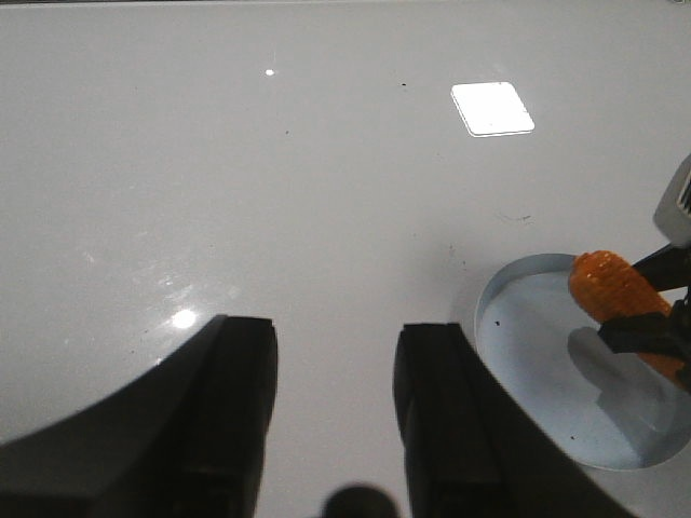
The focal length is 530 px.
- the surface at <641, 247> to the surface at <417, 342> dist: 50.2 centimetres
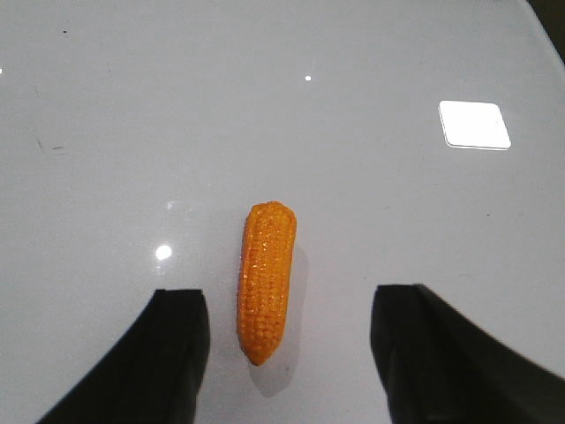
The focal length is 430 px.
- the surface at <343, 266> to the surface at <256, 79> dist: 28.2 centimetres
